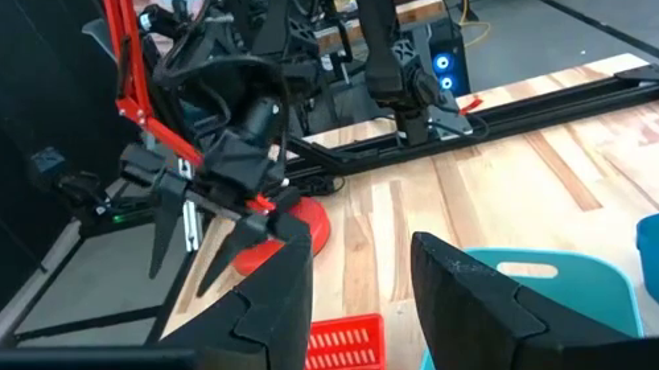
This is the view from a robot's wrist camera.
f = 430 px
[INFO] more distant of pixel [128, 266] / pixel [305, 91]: pixel [128, 266]
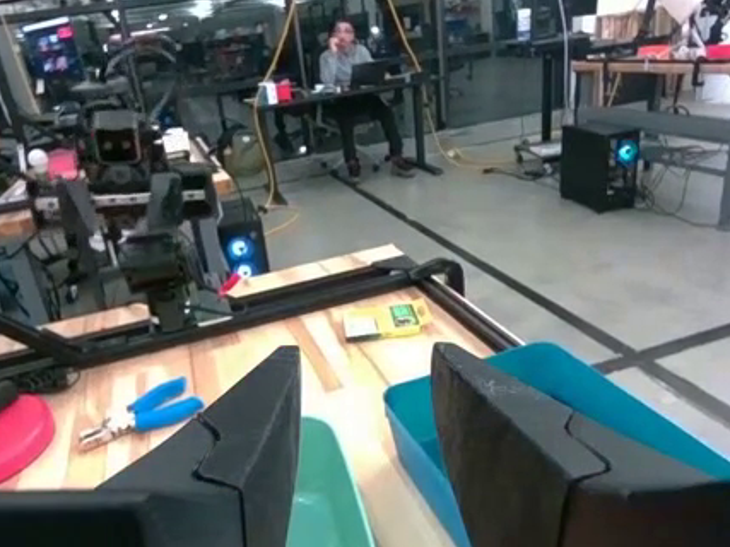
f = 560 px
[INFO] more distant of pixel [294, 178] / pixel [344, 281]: pixel [294, 178]
